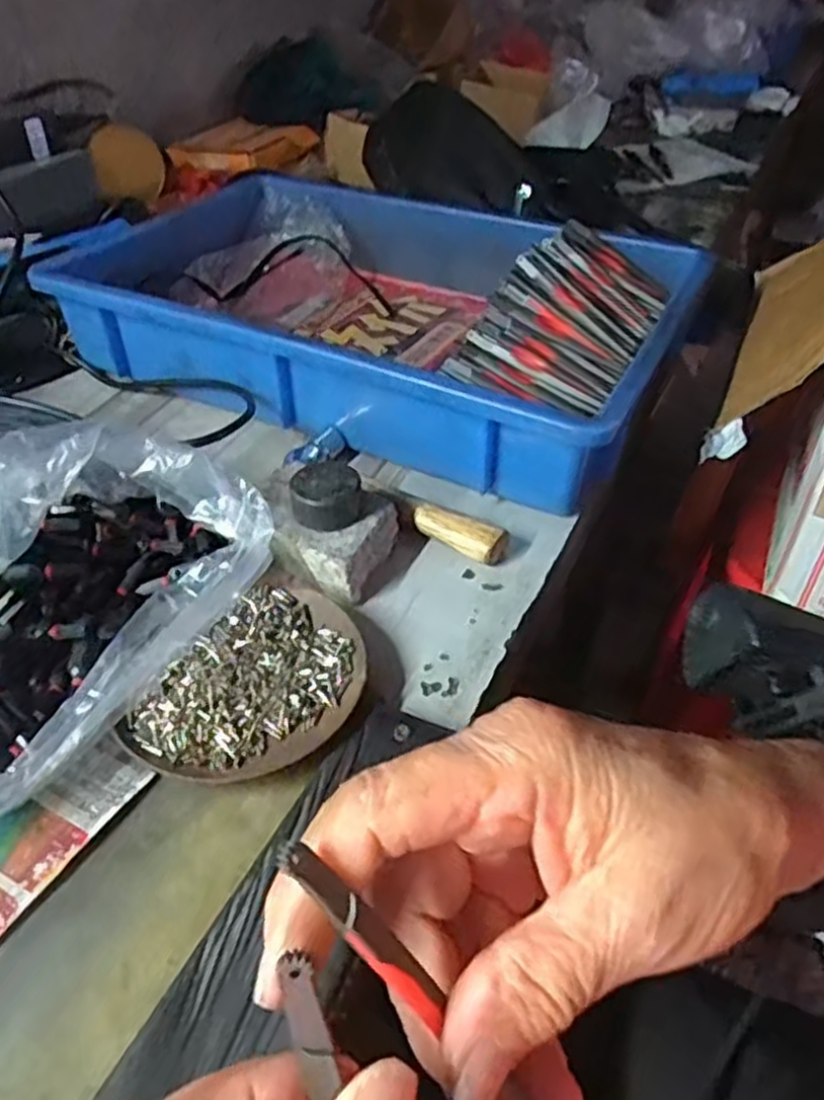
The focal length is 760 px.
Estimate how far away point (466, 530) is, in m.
0.429
